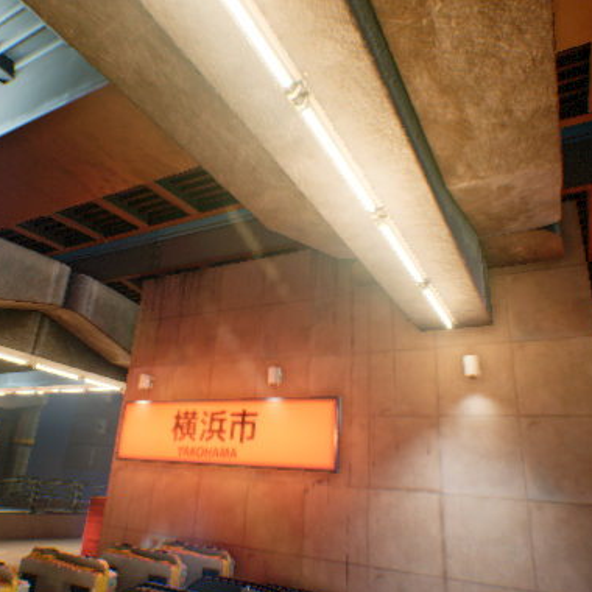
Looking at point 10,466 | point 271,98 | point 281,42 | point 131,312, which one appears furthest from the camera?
point 10,466

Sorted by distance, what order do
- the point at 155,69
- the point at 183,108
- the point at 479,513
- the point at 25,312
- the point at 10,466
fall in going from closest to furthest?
the point at 155,69 < the point at 183,108 < the point at 479,513 < the point at 25,312 < the point at 10,466

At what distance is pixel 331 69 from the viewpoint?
4642 millimetres

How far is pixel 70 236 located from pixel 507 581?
14.2 metres

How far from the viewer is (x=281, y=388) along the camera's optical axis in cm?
1261

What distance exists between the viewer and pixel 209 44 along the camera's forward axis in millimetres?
4395

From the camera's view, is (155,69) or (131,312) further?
(131,312)

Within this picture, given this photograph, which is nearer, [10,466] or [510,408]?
[510,408]

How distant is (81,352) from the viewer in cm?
1792

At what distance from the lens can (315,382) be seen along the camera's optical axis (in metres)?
12.3

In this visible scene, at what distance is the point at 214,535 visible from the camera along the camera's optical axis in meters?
12.0

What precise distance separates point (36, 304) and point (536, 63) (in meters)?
14.7

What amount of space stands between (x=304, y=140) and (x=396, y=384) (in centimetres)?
719

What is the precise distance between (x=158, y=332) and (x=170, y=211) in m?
4.02

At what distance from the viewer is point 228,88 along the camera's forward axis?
4.87m

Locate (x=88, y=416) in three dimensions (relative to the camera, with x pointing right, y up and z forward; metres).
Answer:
(-21.48, -12.40, 49.35)

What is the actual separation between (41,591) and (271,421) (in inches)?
230

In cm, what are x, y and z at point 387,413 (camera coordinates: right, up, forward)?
(196, -260, 1123)

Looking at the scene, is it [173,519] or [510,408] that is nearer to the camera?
[510,408]

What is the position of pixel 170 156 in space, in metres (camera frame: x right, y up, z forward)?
(-2.14, 2.35, 8.25)

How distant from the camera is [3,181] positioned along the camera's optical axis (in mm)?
9093

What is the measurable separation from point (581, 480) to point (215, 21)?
950 cm

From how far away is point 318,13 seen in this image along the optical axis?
162 inches
